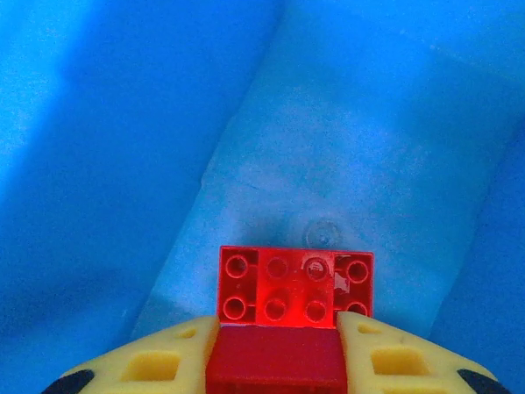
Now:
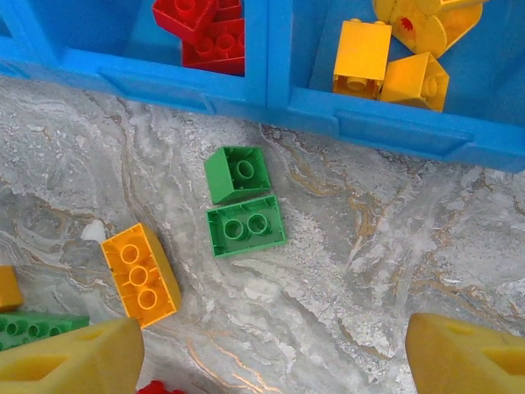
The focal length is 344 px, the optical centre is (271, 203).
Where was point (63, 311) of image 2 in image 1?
out of view
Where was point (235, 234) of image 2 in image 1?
out of view
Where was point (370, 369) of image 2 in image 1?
out of view
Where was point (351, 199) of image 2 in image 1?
out of view
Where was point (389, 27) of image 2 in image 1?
out of view
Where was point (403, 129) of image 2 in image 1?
out of view
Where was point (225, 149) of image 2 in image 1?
out of view
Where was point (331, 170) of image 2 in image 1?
out of view
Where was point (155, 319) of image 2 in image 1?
out of view
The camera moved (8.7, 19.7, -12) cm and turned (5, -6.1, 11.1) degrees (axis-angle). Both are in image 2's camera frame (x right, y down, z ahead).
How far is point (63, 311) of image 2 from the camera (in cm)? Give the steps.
Match in image 1: out of view, so can't triangulate
Depth by eye: about 24.9 cm
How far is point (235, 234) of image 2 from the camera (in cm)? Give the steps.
Match in image 1: out of view, so can't triangulate
Depth by eye: about 22.9 cm
